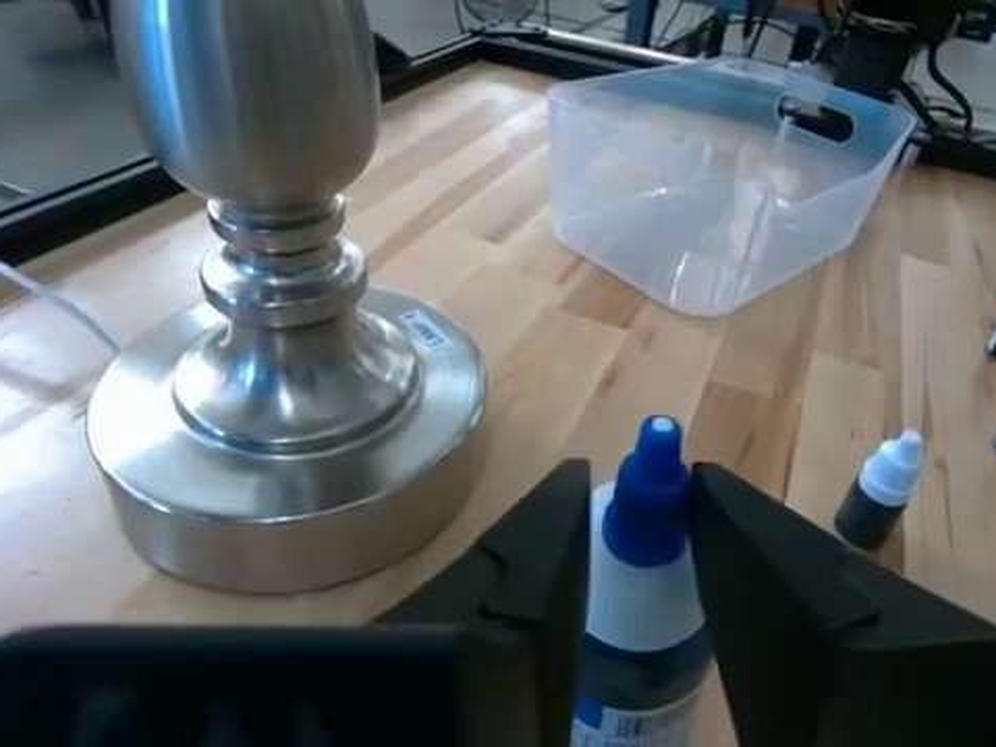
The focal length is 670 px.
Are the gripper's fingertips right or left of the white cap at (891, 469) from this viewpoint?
left
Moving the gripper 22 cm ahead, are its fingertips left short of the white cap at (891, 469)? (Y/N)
N
